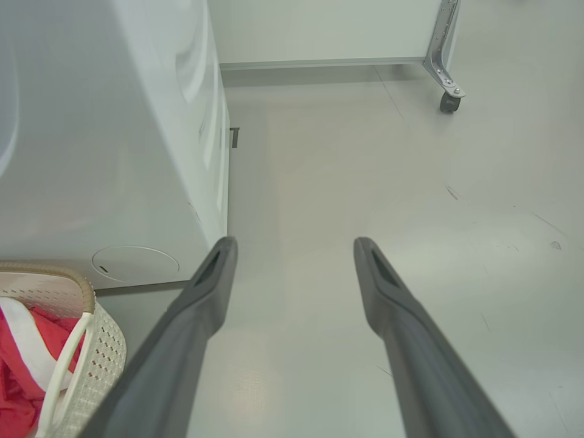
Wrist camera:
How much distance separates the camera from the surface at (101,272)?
38.2 cm.
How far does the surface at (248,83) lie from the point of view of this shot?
85.0 cm.
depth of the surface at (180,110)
29.0 cm.
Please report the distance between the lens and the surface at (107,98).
20.7 cm.
